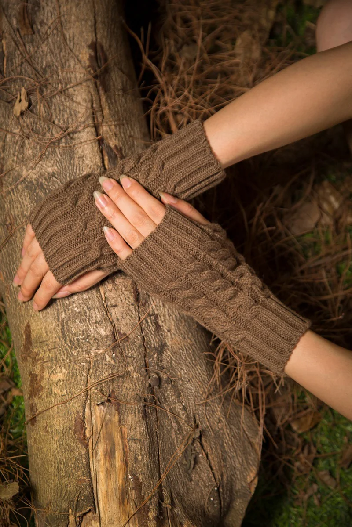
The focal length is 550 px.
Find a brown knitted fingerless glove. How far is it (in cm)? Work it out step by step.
Location: (85, 222)
Endpoints: (42, 250), (207, 142)
Apparent size = sqrt((207 - 42)^2 + (250 - 142)^2) = 197 px
True size: about 19.0 cm
Depth = focal length * true size / apparent size = 550 * 19.0 / 197 = 53.0 cm
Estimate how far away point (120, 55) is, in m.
0.602
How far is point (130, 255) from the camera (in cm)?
51.6
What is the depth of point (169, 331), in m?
0.559
